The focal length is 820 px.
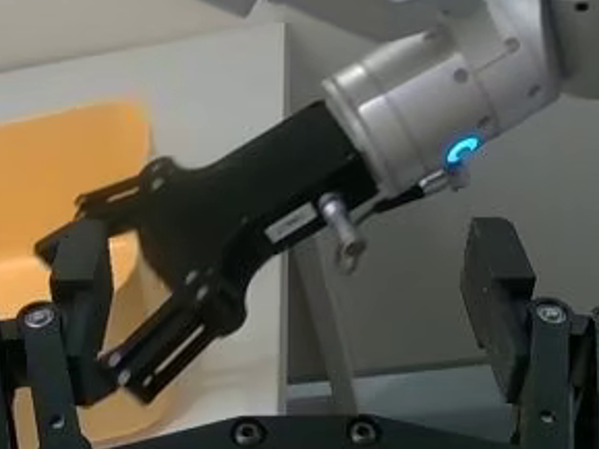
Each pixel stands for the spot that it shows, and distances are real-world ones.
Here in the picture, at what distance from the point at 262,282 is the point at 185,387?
0.101 metres

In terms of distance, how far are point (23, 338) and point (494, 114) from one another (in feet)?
0.704

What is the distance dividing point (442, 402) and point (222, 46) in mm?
704

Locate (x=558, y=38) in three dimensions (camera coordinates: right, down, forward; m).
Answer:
(0.100, -0.072, 0.314)

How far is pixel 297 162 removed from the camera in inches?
12.68

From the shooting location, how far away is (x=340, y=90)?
0.321 m

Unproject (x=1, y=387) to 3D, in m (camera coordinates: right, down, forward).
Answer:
(-0.052, 0.029, 0.142)

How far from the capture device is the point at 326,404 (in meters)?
1.285

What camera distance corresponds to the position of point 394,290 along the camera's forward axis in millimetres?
1130

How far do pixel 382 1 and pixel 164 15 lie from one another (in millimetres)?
612

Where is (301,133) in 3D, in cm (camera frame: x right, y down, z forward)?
(0.1, -3.7, 33.0)

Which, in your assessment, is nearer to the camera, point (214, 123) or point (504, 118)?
point (504, 118)

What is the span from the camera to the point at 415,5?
0.928ft

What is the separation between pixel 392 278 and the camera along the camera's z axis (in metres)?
1.114

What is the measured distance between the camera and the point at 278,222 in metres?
0.319

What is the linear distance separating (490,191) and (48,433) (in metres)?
0.921

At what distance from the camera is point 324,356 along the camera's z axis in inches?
46.13

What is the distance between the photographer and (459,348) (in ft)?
3.985

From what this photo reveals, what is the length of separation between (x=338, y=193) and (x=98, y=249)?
0.159m
